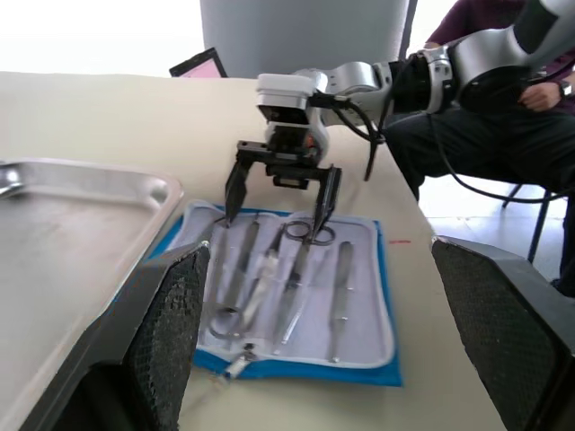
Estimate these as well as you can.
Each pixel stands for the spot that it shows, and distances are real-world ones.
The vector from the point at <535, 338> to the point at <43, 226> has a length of thirty-eight centimetres.
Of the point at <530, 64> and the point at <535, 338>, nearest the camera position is the point at <535, 338>.
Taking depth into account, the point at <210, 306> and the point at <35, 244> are eighteen centimetres apart.
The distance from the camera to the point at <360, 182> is thirty-eight centimetres.
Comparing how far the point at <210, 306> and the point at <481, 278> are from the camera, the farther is the point at <210, 306>.
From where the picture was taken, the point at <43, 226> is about thirty-three centimetres away.
